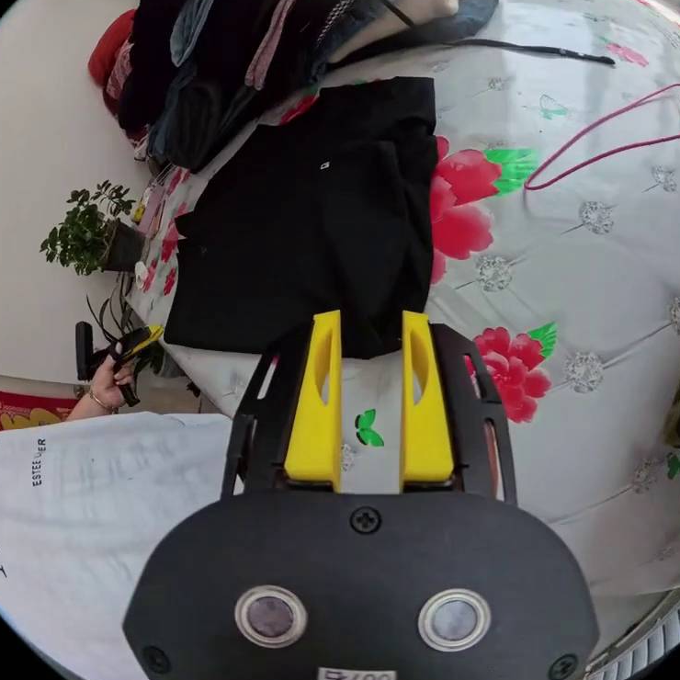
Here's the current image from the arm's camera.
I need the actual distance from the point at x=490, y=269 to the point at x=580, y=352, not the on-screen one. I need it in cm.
10.3

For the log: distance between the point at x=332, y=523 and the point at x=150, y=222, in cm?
127.4

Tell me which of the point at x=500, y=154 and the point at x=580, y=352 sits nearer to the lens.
point at x=580, y=352

